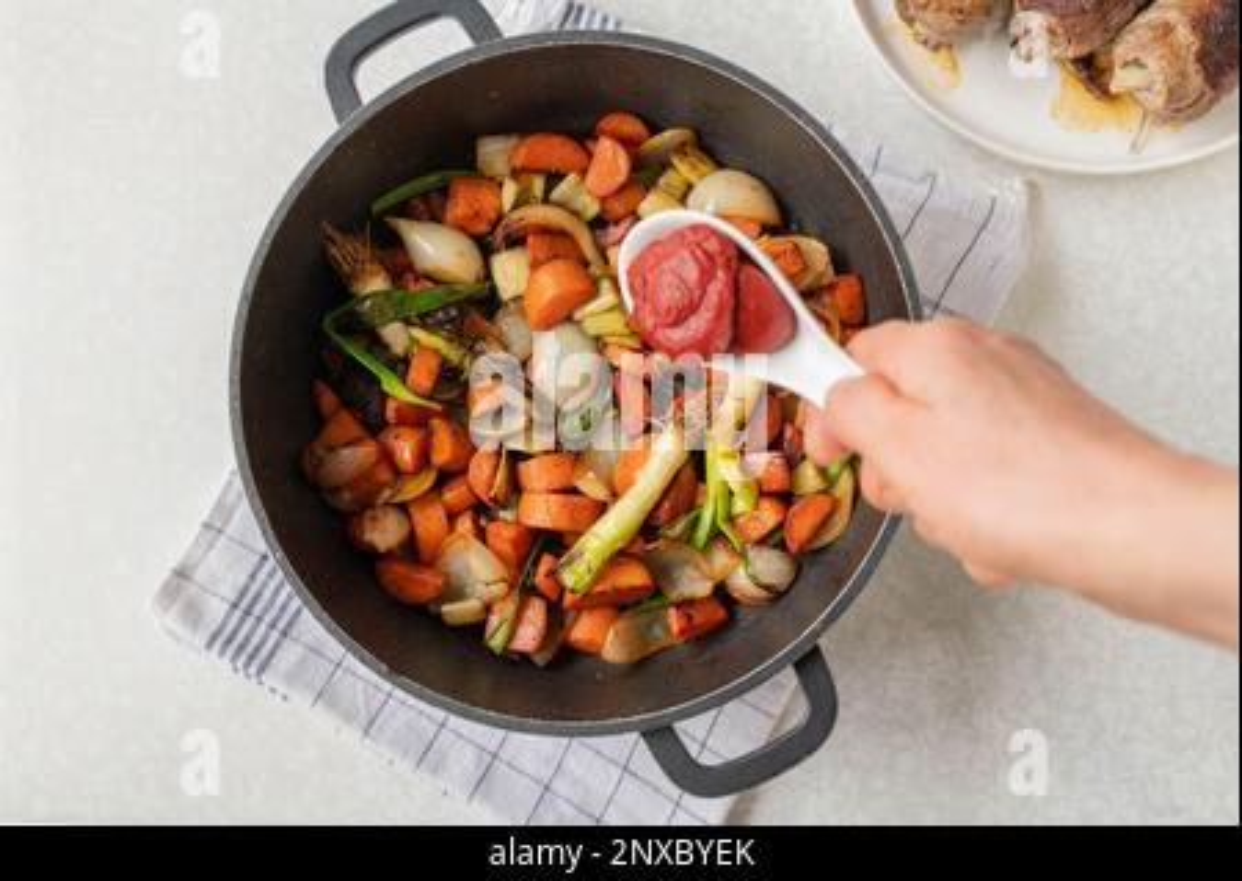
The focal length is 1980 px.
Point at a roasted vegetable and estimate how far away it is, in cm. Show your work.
Position in the image: (625, 515)
Opposite edges: (567, 586), (683, 434)
Span in the image = √((683 − 567)² + (586 − 434)²) = 191 px
Real span ≈ 7.9 cm
Depth = focal length × real span / span in the image = 1980 × 7.9 / 191 = 81.9 cm
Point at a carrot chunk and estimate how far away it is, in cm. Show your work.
Position in the image: (558, 512)
Opposite edges: (520, 509), (603, 515)
Span in the image = √((603 − 520)² + (515 − 509)²) = 83 px
Real span ≈ 3.5 cm
Depth = focal length × real span / span in the image = 1980 × 3.5 / 83 = 83.5 cm
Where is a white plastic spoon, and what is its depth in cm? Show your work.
Position in the image: (776, 365)
Opposite edges: (647, 219), (837, 382)
Span in the image = √((837 − 647)² + (382 − 219)²) = 250 px
Real span ≈ 9.4 cm
Depth = focal length × real span / span in the image = 1980 × 9.4 / 250 = 74.4 cm
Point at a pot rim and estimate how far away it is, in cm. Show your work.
Position in the image: (252, 291)
Opposite edges: (561, 37), (561, 733)
Span in the image = 733 − 37 = 696 px
Real span ≈ 27.1 cm
Depth = focal length × real span / span in the image = 1980 × 27.1 / 696 = 77.1 cm
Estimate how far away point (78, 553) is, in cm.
91.2
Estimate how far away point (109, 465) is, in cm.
91.4
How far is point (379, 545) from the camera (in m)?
0.837
